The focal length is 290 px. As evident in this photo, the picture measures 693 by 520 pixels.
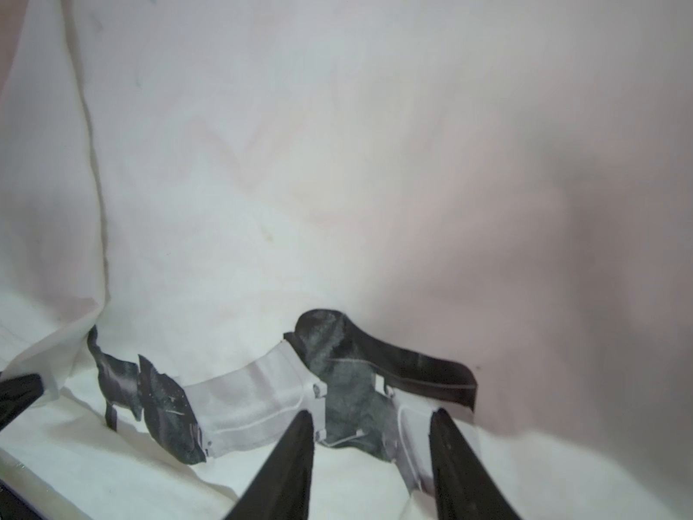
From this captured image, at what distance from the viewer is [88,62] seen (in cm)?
14.7

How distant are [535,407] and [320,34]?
0.138m

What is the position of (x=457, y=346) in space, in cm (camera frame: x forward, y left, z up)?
(10.1, -4.0, -2.9)

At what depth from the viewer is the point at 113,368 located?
0.203 metres

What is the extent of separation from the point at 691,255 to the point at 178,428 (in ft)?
0.804

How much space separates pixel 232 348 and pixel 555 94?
15.8 cm

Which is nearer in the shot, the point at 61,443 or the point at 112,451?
the point at 112,451

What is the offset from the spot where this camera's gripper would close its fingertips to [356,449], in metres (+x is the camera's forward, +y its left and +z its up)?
(0.036, 0.002, -0.029)

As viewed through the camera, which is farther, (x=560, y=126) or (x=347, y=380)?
(x=347, y=380)

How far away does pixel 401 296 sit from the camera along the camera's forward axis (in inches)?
4.16

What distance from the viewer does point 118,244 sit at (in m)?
0.168

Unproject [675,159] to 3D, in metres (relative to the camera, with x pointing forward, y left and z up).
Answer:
(0.067, -0.083, 0.024)

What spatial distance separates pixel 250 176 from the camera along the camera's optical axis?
0.397ft

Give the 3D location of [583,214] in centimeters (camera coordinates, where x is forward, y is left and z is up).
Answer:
(7.7, -6.7, 1.2)

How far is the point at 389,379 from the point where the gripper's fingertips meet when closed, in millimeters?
24

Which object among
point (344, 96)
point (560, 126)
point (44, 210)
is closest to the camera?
point (560, 126)

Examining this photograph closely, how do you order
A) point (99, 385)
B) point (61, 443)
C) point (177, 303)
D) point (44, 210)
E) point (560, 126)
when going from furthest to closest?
point (61, 443) → point (99, 385) → point (44, 210) → point (177, 303) → point (560, 126)

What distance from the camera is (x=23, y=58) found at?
169 mm

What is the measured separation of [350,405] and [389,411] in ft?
0.058

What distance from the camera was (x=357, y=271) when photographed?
0.363ft

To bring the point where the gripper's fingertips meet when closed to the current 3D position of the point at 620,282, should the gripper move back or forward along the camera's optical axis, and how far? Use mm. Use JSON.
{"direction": "back", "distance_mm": 18}

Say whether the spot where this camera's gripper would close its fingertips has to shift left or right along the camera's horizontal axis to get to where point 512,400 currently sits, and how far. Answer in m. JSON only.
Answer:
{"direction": "right", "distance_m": 0.051}

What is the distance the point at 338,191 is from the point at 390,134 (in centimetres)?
2.6

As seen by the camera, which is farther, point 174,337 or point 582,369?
point 174,337

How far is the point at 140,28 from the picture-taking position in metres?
0.130

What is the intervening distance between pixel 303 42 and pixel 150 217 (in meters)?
0.108

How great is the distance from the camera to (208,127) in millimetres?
125
